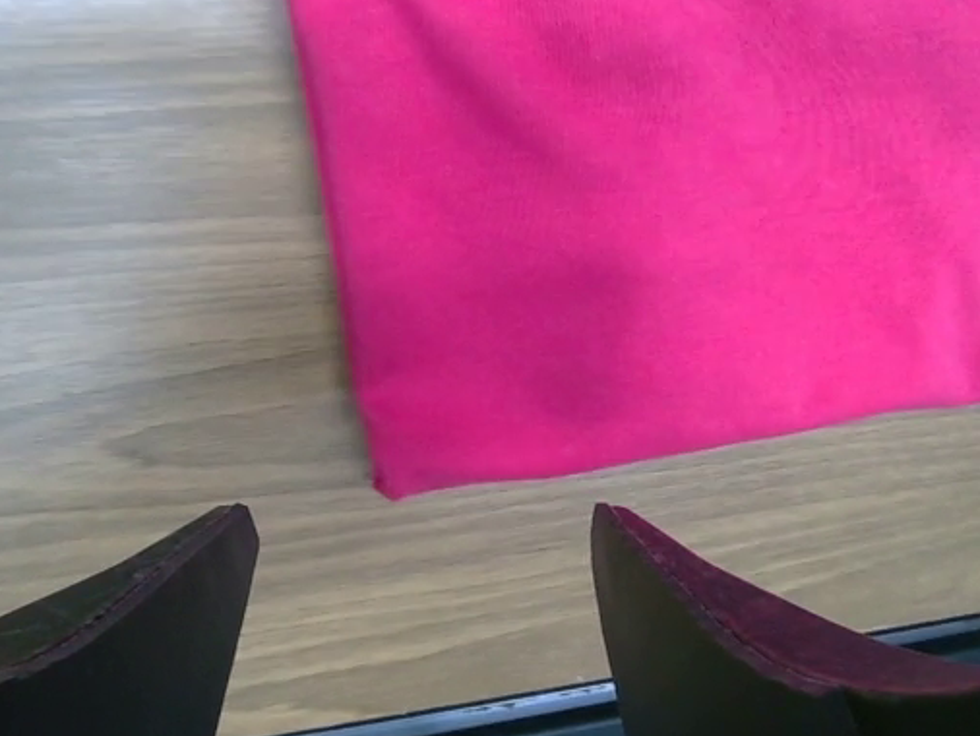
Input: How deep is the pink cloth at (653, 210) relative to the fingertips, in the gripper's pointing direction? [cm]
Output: 8.4cm
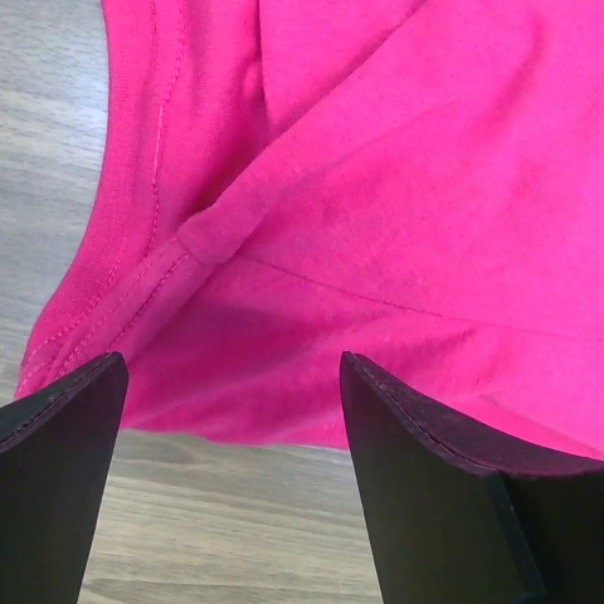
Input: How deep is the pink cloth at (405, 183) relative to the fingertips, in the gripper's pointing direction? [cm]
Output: 5.5cm
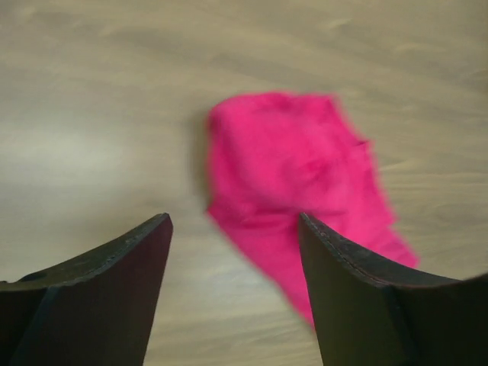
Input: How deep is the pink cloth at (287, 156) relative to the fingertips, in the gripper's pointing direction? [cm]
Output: 12.9cm
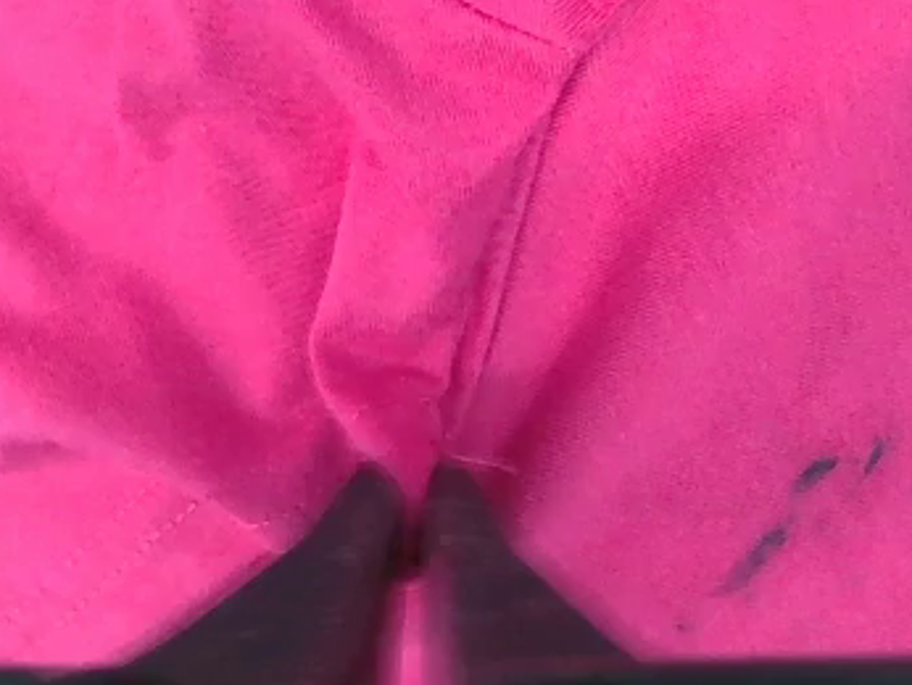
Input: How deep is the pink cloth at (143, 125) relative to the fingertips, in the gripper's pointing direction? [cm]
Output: 3.5cm
